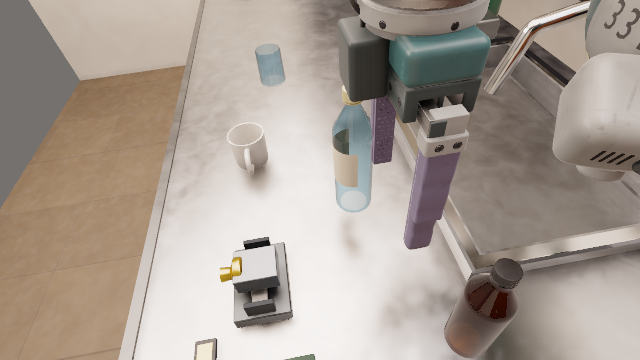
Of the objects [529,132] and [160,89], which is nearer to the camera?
[529,132]

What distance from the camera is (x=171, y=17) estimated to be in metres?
2.819

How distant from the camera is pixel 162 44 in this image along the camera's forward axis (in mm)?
2959

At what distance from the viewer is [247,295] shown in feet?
1.801

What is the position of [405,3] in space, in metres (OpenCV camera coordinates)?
(0.037, -0.076, 0.149)

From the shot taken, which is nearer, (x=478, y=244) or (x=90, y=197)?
(x=478, y=244)

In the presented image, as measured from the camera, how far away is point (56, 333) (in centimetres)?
150.0

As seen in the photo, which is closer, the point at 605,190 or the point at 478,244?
the point at 478,244

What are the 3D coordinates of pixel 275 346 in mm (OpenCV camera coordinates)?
(-67, 249, 516)

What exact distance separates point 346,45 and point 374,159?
14.8 cm

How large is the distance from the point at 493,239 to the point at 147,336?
593 millimetres

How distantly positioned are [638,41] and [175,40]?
325.6 cm

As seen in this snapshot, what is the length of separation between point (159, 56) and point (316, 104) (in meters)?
2.662

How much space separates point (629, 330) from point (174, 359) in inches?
26.09

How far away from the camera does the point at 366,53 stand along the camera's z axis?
0.173 metres

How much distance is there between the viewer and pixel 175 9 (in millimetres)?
2782

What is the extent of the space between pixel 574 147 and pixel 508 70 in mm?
425

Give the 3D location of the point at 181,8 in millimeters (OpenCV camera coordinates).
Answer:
(-1117, -1384, 2784)

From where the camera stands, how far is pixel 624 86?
25.6 cm

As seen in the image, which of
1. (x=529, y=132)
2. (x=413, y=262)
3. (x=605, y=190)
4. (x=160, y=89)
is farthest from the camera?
(x=160, y=89)

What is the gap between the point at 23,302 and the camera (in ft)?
5.295

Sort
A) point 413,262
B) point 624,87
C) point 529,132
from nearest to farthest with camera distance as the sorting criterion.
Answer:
point 624,87 → point 413,262 → point 529,132

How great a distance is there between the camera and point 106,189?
2.091 m
